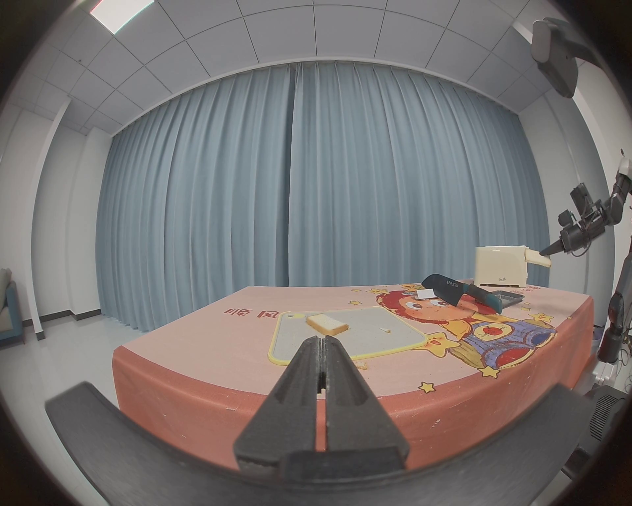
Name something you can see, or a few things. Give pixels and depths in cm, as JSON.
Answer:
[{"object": "cutting board", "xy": [395, 335], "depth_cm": 26.1}]

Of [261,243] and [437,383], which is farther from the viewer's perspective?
[261,243]

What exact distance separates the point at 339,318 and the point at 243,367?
0.23 meters

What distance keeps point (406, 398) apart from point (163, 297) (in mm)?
1927

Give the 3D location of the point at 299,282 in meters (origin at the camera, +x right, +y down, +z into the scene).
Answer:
(-0.117, 0.213, 1.175)

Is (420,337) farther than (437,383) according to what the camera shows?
Yes

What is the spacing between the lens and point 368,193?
1178mm

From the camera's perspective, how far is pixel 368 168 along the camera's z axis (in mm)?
1171

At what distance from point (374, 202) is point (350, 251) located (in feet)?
1.30

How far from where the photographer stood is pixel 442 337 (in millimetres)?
229

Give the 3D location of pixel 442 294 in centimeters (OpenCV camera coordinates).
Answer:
(36.5, 12.3, 41.2)

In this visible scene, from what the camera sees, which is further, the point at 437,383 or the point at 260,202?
the point at 260,202

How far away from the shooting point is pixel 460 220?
111.6 cm

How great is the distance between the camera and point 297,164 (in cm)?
116.7

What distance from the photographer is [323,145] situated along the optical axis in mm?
1178

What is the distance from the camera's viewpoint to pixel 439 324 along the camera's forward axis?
280 mm

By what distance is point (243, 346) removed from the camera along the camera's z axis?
0.781 ft

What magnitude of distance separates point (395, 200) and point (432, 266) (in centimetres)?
58.1
